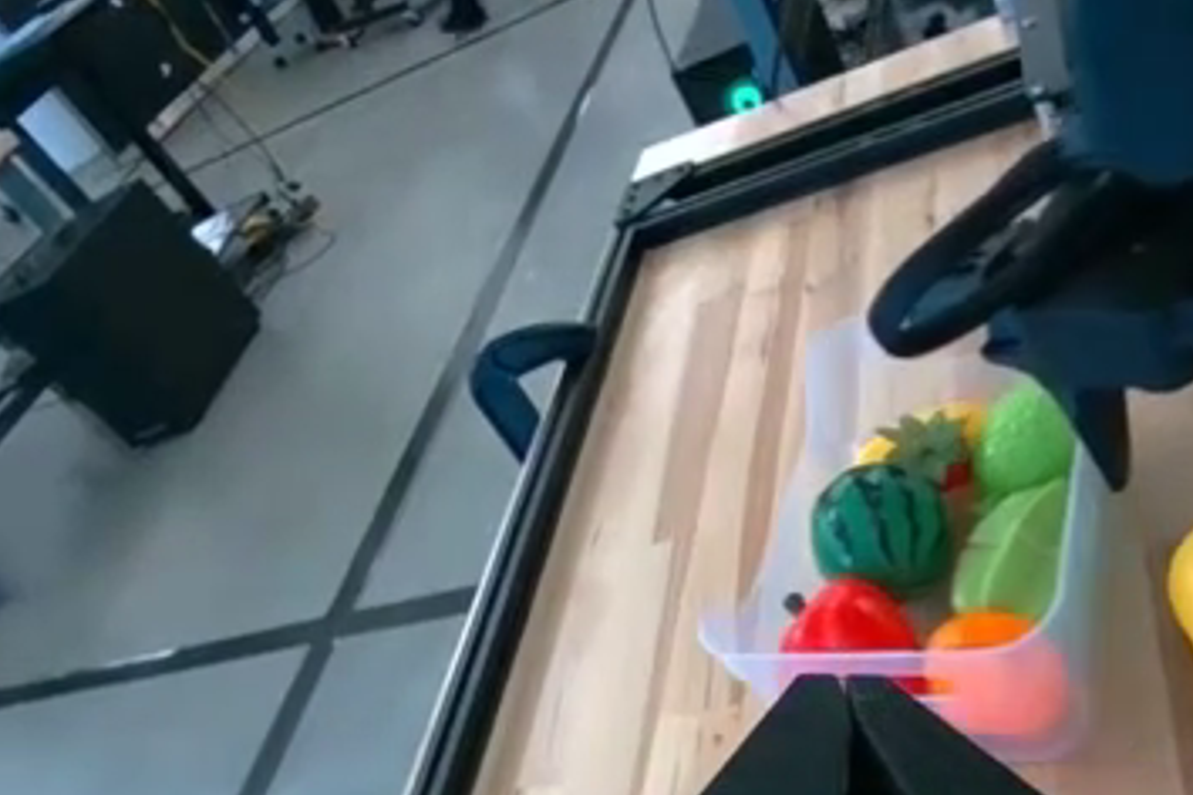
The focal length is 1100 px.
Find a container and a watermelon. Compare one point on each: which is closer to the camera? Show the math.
Container: pixel (867, 385), depth ≈ 59.6 cm
Watermelon: pixel (881, 537), depth ≈ 45.3 cm
Depths: 45.3 < 59.6
Closer: watermelon
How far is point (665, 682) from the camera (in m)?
0.51
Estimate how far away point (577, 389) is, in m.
0.69
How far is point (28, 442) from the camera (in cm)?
340.7
